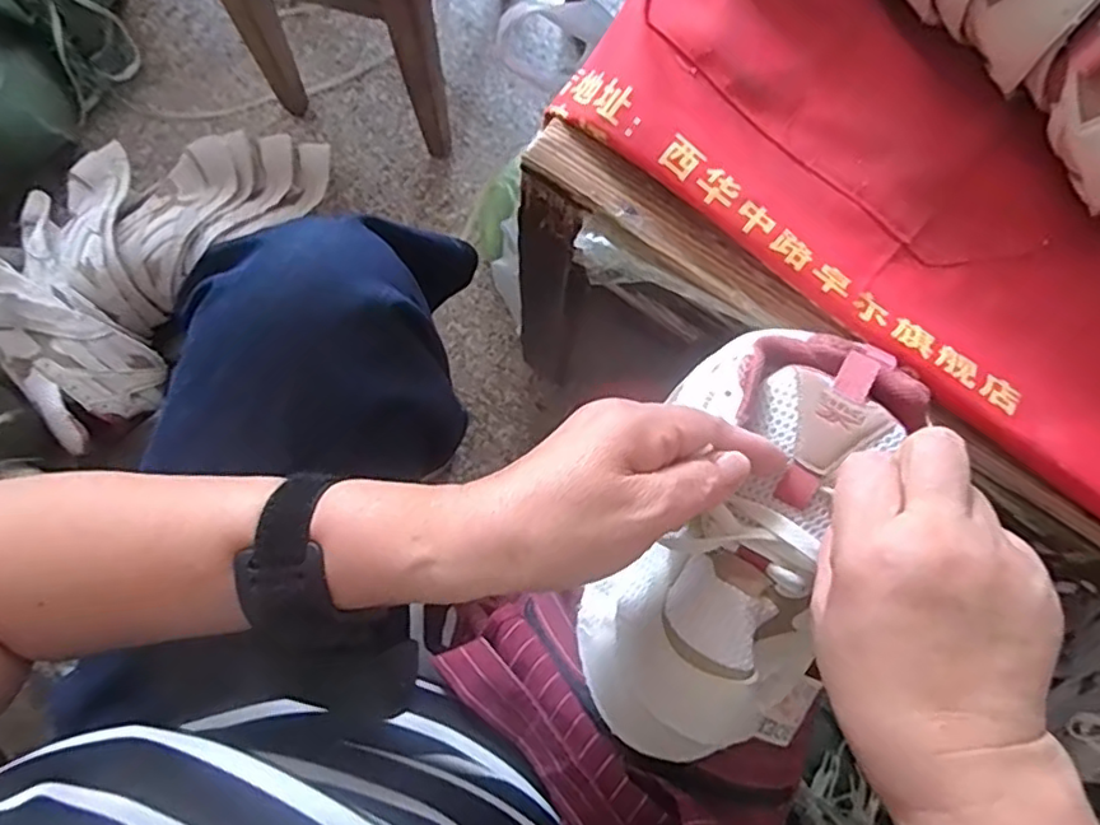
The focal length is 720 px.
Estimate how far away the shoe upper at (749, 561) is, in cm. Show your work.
Edge pixels: (827, 334), (651, 756)
Physical span ≈ 22.7 cm
Apparent span = √((827 − 651)² + (756 − 334)²) = 457 px
Depth = focal length × physical span ÷ apparent span = 720 × 22.7 ÷ 457 = 35.8 cm
